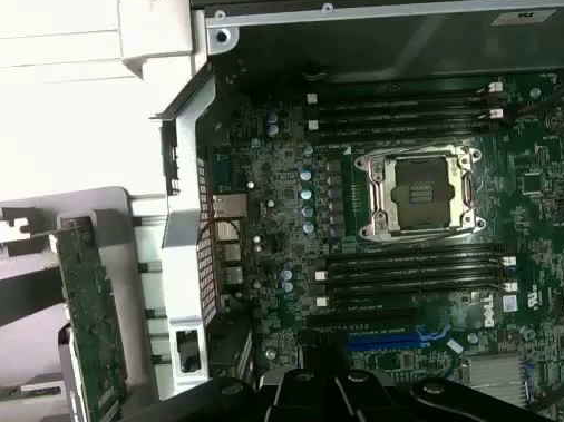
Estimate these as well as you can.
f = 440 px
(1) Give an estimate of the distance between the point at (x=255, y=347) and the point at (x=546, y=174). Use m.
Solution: 0.278
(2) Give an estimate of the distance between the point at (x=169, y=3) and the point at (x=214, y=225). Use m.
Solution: 0.163
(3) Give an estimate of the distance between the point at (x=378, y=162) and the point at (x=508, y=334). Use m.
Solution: 0.179
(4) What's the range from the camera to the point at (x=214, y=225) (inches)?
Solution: 12.9
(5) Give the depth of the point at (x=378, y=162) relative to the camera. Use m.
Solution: 0.350
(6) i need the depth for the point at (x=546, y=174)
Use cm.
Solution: 34.8
